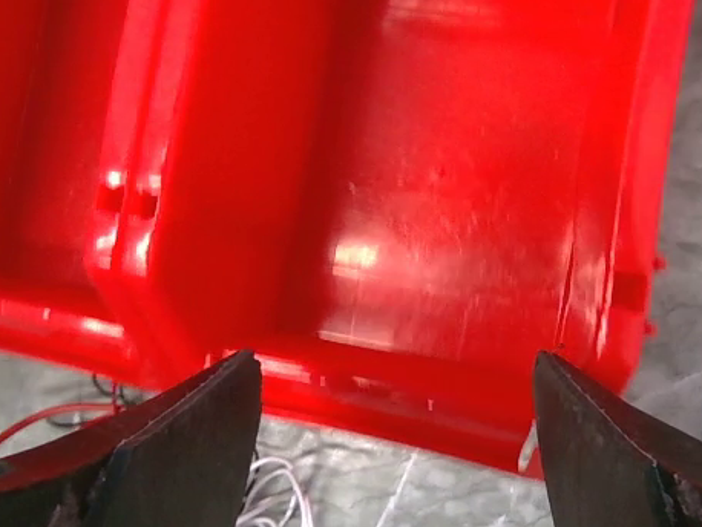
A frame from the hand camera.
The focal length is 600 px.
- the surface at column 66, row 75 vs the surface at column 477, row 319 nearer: The surface at column 477, row 319
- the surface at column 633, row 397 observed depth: 19.4 centimeters
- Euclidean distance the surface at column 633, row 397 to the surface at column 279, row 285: 12.9 centimeters
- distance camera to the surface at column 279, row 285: 21.8 centimeters
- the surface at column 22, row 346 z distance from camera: 20.6 centimeters
